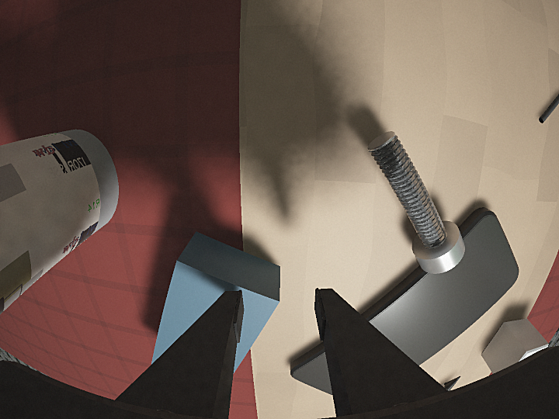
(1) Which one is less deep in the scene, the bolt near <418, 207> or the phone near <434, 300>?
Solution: bolt
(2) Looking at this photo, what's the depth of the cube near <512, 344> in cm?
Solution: 12.0
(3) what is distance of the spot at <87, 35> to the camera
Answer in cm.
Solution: 8.1
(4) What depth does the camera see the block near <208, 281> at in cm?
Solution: 9.2
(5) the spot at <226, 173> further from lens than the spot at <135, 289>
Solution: No.
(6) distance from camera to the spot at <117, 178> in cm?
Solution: 10.5
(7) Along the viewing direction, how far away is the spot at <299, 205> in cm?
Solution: 10.8
